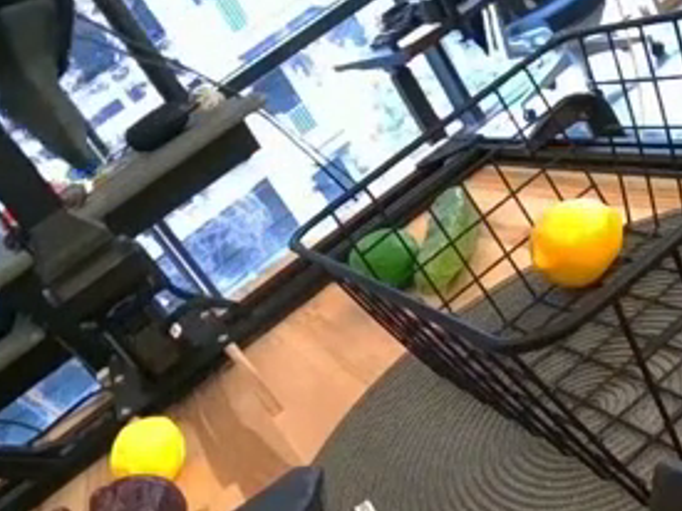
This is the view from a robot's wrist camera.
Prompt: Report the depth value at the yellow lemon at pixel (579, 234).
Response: 484 mm.

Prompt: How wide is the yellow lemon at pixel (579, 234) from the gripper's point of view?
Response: 54 mm.

